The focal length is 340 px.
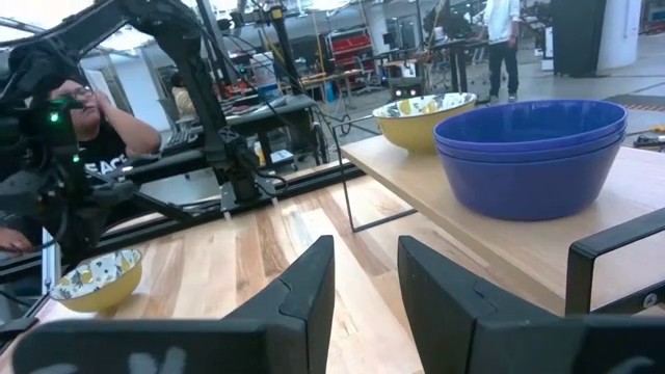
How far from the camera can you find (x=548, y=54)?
4.315m

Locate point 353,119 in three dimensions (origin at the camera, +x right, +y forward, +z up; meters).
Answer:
(0.251, 4.163, 0.860)

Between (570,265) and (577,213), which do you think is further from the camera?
(577,213)

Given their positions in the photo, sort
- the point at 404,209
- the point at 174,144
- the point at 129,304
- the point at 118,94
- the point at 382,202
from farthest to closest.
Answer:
1. the point at 118,94
2. the point at 174,144
3. the point at 382,202
4. the point at 404,209
5. the point at 129,304

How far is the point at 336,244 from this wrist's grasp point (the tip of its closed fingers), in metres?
0.448

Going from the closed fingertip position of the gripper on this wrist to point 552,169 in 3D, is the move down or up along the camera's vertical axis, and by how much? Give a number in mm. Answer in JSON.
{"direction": "up", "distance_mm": 30}

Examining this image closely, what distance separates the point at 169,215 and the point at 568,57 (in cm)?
534.2

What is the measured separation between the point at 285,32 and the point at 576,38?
4.455 metres

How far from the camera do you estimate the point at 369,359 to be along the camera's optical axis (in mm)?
330

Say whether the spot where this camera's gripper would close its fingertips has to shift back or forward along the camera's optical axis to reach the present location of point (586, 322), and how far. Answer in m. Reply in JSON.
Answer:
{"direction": "back", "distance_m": 0.073}

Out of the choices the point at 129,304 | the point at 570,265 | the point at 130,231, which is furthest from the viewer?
the point at 130,231

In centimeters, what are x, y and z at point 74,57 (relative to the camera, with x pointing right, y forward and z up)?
(-36.6, 47.0, 18.7)

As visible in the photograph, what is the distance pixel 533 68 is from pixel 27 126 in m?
5.634

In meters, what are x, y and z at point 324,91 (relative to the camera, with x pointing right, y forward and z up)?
(-0.106, 4.064, 1.179)

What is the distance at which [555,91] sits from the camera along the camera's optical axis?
4371 millimetres

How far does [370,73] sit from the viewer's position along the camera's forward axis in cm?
404.6

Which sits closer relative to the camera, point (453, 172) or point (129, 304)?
point (453, 172)

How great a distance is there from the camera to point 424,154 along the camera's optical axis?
1.308 ft

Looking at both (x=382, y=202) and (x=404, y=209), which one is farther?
(x=382, y=202)

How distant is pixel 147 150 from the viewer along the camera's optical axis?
4.319ft

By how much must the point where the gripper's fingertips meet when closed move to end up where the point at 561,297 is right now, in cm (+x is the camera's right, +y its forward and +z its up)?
(10.0, 5.2, -3.4)

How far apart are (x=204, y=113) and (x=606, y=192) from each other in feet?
2.088

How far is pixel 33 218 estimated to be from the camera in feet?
1.532

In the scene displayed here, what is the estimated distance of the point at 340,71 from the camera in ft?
13.167

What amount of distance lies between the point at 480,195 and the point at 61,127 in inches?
20.68

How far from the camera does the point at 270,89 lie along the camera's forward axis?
1674mm

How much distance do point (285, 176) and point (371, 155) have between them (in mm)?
487
